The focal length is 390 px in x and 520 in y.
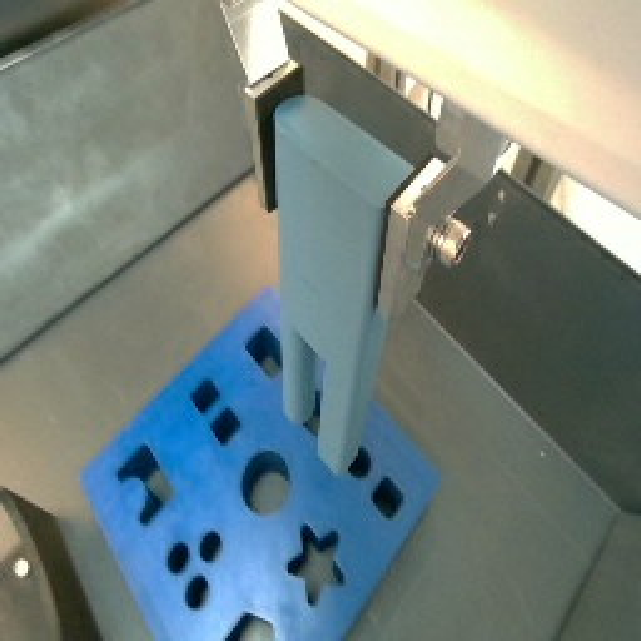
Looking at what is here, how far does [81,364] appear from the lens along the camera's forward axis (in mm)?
452

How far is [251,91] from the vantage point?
12.5cm

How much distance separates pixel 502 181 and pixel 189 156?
0.400 meters

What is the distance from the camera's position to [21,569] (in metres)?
0.349

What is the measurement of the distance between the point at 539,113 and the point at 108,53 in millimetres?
515

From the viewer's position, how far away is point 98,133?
18.56 inches

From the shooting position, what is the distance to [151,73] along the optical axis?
487 millimetres

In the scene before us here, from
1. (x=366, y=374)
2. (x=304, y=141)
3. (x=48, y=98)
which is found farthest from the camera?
(x=48, y=98)

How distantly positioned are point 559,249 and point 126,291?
47.7 centimetres

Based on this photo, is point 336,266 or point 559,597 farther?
point 559,597

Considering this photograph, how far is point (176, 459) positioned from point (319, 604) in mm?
155

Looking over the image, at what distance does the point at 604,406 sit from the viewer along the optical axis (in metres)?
0.347

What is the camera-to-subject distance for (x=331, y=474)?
344 mm

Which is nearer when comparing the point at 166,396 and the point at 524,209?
the point at 524,209

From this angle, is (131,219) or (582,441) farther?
(131,219)

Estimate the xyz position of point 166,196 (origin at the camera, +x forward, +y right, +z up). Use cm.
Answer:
(52.9, -19.9, 12.6)

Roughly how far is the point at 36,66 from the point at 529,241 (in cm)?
51.4

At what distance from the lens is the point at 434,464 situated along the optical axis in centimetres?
39.6

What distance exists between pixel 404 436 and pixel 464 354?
0.455 feet

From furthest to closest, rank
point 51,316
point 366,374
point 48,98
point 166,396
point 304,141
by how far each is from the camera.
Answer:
point 51,316, point 48,98, point 166,396, point 366,374, point 304,141

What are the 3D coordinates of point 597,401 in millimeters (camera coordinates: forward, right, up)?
(352, 258, -56)

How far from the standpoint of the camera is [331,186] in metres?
0.119

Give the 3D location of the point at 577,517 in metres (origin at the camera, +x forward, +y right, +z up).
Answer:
(0.372, 0.254, -0.142)
